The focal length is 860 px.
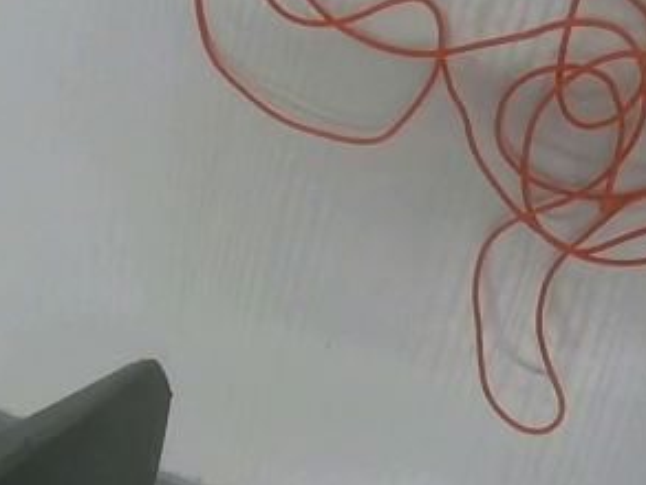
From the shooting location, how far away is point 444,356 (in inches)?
11.02

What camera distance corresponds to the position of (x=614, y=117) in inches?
9.55

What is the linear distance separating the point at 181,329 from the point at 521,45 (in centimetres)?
15.2

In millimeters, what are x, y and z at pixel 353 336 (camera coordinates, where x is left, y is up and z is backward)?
(-11, -32, -289)

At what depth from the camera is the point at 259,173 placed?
0.937 feet

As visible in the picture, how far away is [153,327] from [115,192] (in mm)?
49

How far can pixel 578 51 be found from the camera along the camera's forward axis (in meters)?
0.244

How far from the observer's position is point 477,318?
27.2 cm

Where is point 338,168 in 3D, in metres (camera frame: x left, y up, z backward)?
(-0.005, 0.023, -0.276)

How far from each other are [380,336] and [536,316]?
0.053 meters

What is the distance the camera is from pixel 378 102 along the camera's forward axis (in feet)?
0.875

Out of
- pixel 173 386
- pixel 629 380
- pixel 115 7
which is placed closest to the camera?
pixel 629 380

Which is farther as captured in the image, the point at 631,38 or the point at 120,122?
the point at 120,122

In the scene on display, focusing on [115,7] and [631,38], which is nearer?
[631,38]

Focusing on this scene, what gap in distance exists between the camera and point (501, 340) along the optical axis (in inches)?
10.70

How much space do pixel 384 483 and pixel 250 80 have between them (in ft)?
0.474

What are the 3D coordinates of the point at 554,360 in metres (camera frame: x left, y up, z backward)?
(-0.074, -0.038, -0.268)

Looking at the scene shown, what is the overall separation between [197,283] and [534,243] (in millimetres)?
117

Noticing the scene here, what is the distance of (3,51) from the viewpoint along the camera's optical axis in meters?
0.306

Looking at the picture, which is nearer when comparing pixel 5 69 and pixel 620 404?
pixel 620 404

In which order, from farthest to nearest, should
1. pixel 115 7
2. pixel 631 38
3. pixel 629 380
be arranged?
pixel 115 7 → pixel 629 380 → pixel 631 38

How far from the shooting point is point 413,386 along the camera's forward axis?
28.6 cm
